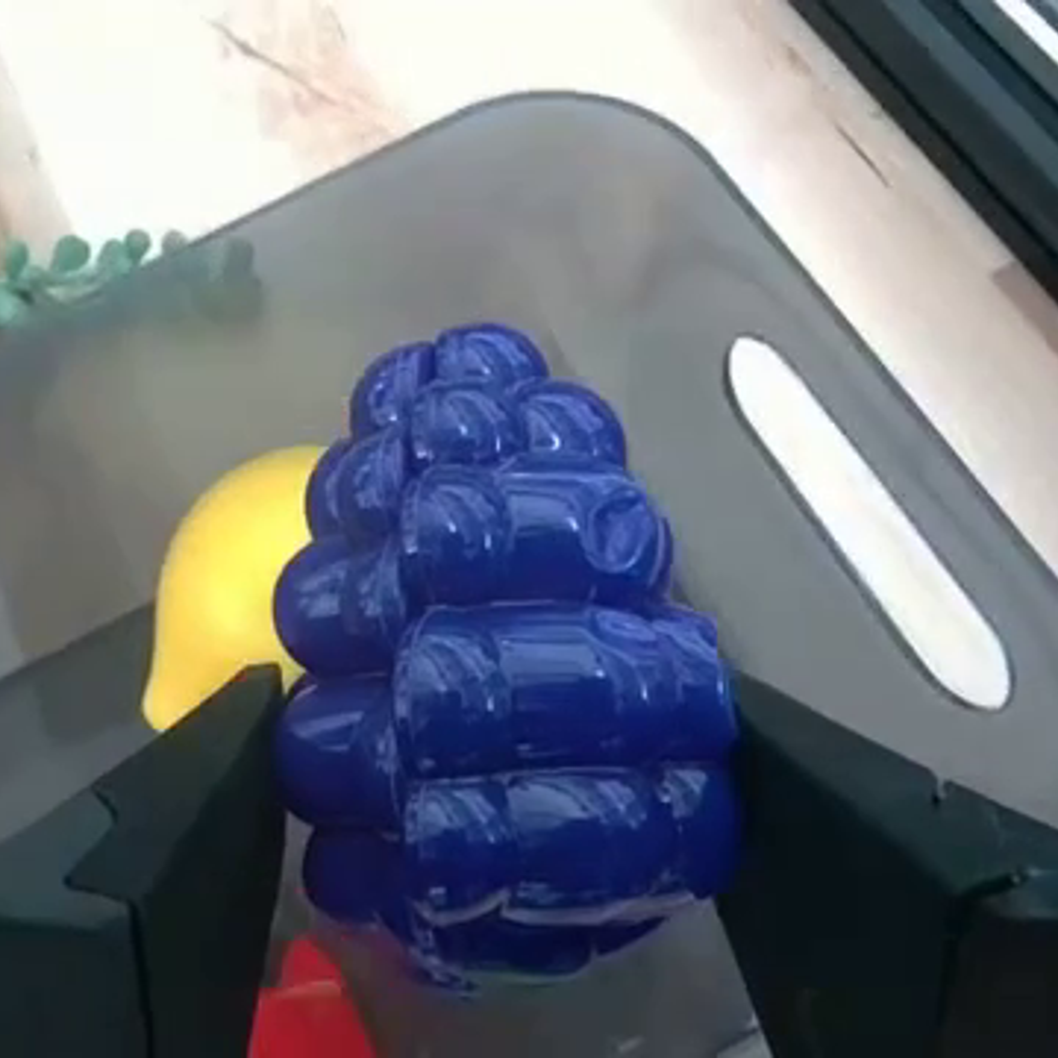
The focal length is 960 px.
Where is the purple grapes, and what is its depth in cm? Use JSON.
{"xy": [495, 662], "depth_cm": 7.9}
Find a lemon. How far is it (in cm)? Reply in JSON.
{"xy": [218, 589], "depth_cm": 15.2}
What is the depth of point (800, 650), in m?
0.16
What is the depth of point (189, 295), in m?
0.14
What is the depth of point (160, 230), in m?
0.23
